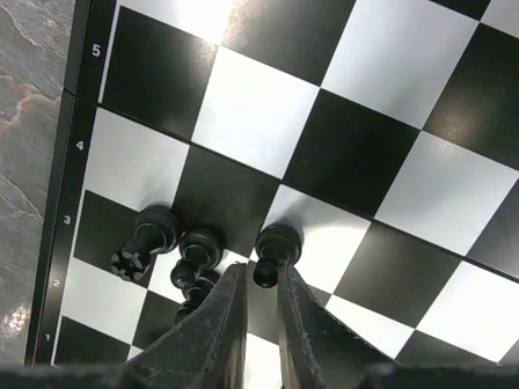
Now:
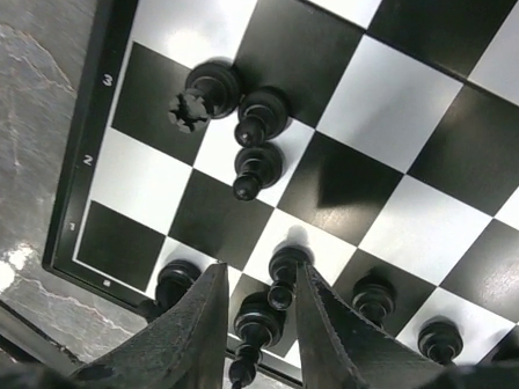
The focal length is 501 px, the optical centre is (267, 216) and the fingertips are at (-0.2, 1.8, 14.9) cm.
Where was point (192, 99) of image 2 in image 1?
[129, 255]
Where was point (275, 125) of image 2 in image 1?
[210, 260]
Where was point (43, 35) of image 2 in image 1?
[13, 174]
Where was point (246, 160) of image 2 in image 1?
[189, 289]
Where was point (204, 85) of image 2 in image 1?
[145, 230]
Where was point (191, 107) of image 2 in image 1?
[129, 260]
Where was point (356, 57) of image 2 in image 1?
[276, 201]
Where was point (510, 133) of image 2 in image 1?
[418, 261]
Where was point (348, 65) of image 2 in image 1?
[270, 207]
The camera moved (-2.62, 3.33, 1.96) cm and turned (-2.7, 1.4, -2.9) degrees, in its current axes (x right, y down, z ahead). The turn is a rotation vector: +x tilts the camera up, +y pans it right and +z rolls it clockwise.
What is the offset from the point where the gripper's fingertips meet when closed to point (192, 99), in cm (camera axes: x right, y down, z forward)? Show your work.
Match in image 1: (129, 255)
Lens distortion: small
Corrected for the turn = (129, 255) rotated by (2.7, -1.4, 2.9) degrees = (115, 224)
Parallax in y = 224 − 99 = 125 px
Pixels from centre = 224 − 216 = 8 px
Depth = (focal length × move down − pixels from centre × move ahead) ÷ parallax = (501 × 3.33 − 8 × 1.96) ÷ 125 = (1668.33 − 15.68) ÷ 125 = 1652.65 ÷ 125 = 13.2 cm
Right of the camera = (x − centre x) × depth ÷ focal length = (192 − 267) × 13.2 ÷ 501 = -2.0 cm
Down from the camera = (y − centre y) × depth ÷ focal length = (99 − 216) × 13.2 ÷ 501 = -3.1 cm
Offset = (right, down, depth) − fingertips = (-2.0, -3.1, 13.2) − (-0.2, 1.8, 14.9) = (-1.8, -4.9, -1.7) cm
Is that point where the fingertips would close? no
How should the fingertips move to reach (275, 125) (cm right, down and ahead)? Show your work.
Match in image 1: (210, 260)
Lens distortion: small
Corrected for the turn = (210, 260) rotated by (2.7, -1.4, 2.9) degrees = (196, 233)
Parallax in y = 233 − 125 = 108 px
Pixels from centre = 233 − 216 = 17 px
Depth = (focal length × move down − pixels from centre × move ahead) ÷ parallax = (501 × 3.33 − 17 × 1.96) ÷ 108 = (1668.33 − 33.32) ÷ 108 = 1635.01 ÷ 108 = 15.1 cm
Right of the camera = (x − centre x) × depth ÷ focal length = (275 − 267) × 15.1 ÷ 501 = 0.2 cm
Down from the camera = (y − centre y) × depth ÷ focal length = (125 − 216) × 15.1 ÷ 501 = -2.7 cm
Offset = (right, down, depth) − fingertips = (0.2, -2.7, 15.1) − (-0.2, 1.8, 14.9) = (0.4, -4.5, 0.2) cm
Is that point where the fingertips would close? no
